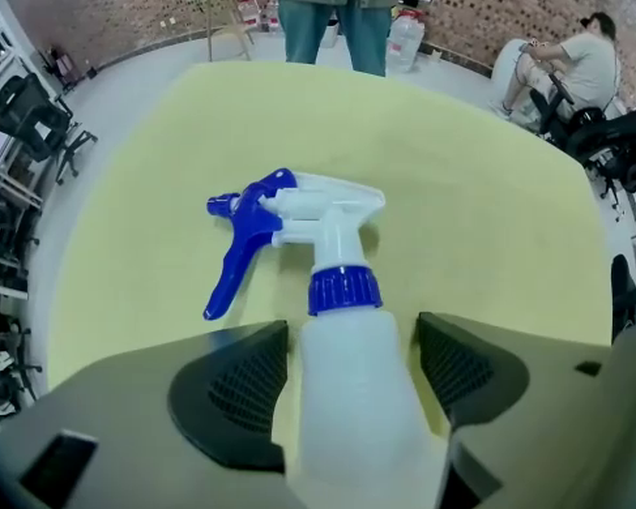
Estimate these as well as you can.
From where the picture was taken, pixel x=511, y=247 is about 0.099 m away.
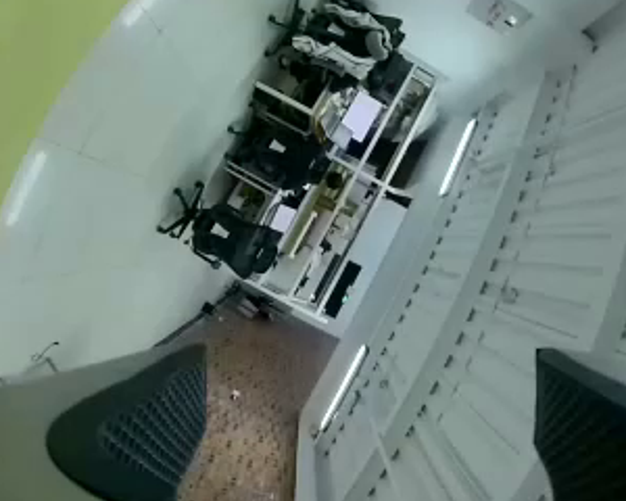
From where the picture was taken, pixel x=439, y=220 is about 4.021 m away.
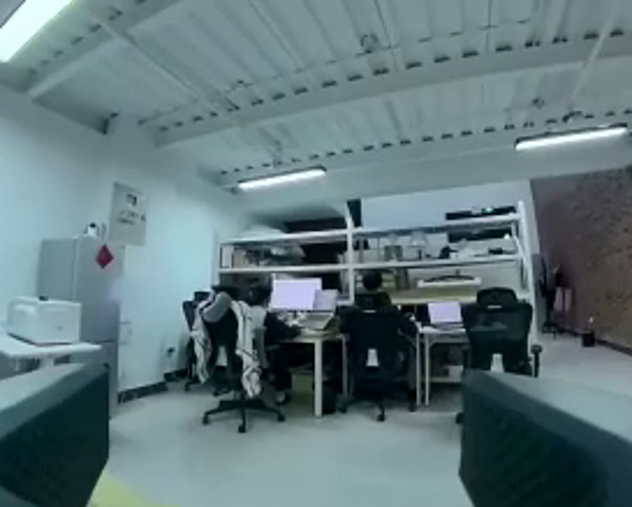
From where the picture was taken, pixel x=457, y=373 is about 3.564 m away.
